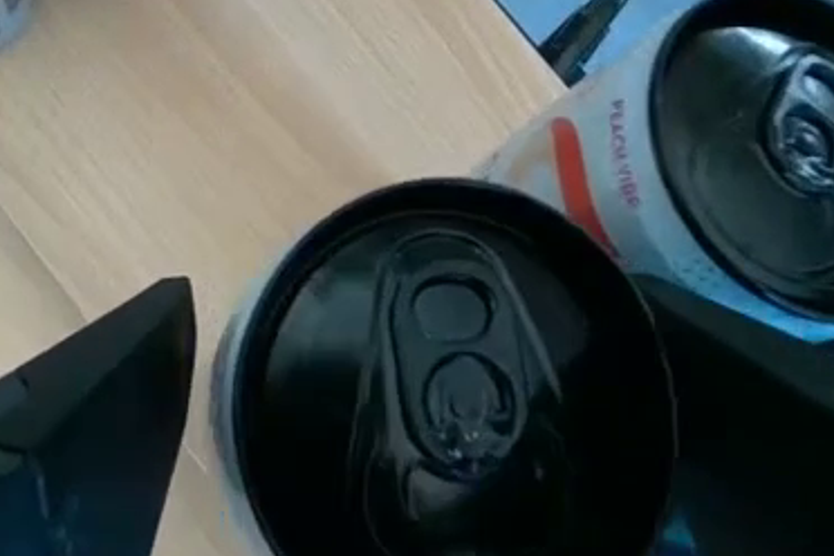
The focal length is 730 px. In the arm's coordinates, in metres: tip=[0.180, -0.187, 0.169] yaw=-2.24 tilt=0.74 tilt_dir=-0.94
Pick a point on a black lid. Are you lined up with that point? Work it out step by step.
Black lid: at (453, 413)
Where the gripper would land if lowered straight down: (398, 316)
Gap right in the picture ≈ 0.000 m
Gap up in the picture ≈ -0.015 m
Picture right, in the arm's axes = (cos(yaw), sin(yaw)) = (cos(-2.24), sin(-2.24)) = (-0.620, -0.784)
Picture up, in the arm's axes = (-sin(yaw), cos(yaw)) = (0.784, -0.620)
Move = gap right × picture right + gap up × picture up = 0.000 × (-0.620, -0.784) + (-0.015) × (0.784, -0.620) = (-0.012, 0.009) m
Target = tip + move = (0.180, -0.187) + (-0.012, 0.009) = (0.168, -0.178) m
Distance to move = √((-0.012)² + 0.009²) = 0.015 m
Lined up (within 0.02 m)? 0.015 < 0.02, so yes
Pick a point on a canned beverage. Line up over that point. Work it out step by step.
Canned beverage: at (808, 187)
Where the gripper would land if lowered straight down: (398, 316)
Gap right in the picture ≈ 0.068 m
Gap up in the picture ≈ 0.022 m
Picture right, in the arm's axes = (cos(yaw), sin(yaw)) = (cos(-2.24), sin(-2.24)) = (-0.620, -0.784)
Picture up, in the arm's axes = (-sin(yaw), cos(yaw)) = (0.784, -0.620)
Move = gap right × picture right + gap up × picture up = 0.068 × (-0.620, -0.784) + 0.022 × (0.784, -0.620) = (-0.025, -0.067) m
Target = tip + move = (0.180, -0.187) + (-0.025, -0.067) = (0.155, -0.254) m
Distance to move = √((-0.025)² + (-0.067)²) = 0.072 m
Lined up to begin with (within 0.02 m)? 0.072 ≥ 0.02, so no
